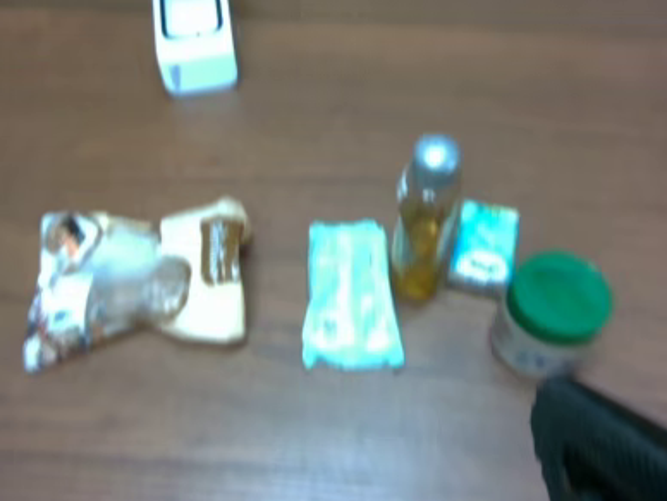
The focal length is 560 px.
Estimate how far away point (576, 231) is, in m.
0.503
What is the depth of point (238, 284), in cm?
46.4
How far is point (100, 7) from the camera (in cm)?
82.1
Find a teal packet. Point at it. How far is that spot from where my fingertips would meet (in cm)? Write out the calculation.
Where the fingertips would meet: pixel (265, 398), depth ~ 9.5 cm
Teal packet: pixel (349, 327), depth ~ 45.3 cm
Forward = object depth - fingertip depth = 45.3 - 9.5 = 35.8 cm
Right of the fingertips ~ 6.8 cm
Down from the fingertips ~ 7.4 cm
Straight-line distance = sqrt(forward**2 + right**2 + down**2) = sqrt(35.8**2 + 6.8**2 + 7.4**2) = 37.2 cm
